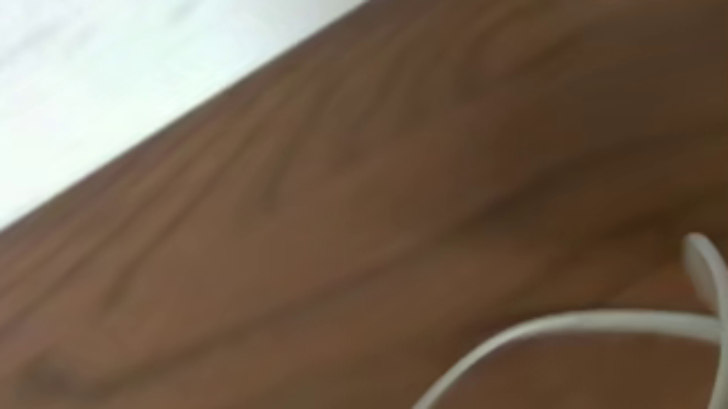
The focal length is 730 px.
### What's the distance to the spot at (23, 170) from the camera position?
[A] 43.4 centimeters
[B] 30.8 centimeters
B

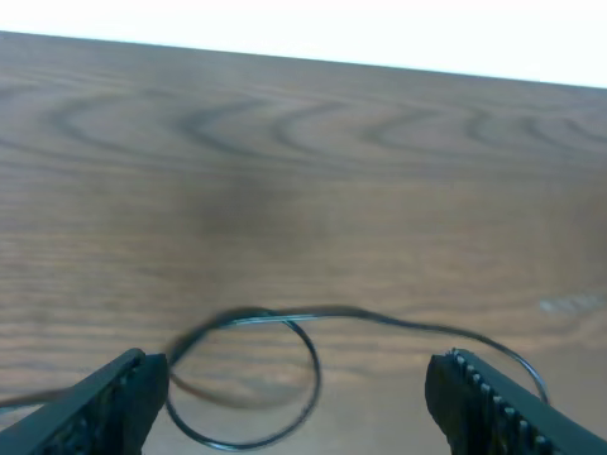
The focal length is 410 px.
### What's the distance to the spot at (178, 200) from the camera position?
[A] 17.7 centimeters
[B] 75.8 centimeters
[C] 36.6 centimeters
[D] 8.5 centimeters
C

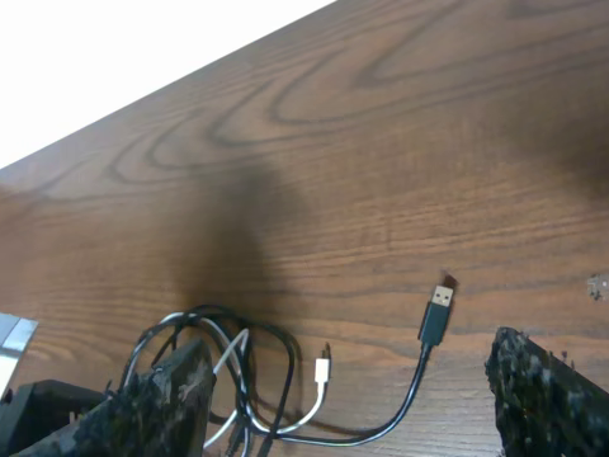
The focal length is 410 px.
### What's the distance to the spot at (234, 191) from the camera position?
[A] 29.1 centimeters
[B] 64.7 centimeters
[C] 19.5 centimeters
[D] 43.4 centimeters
D

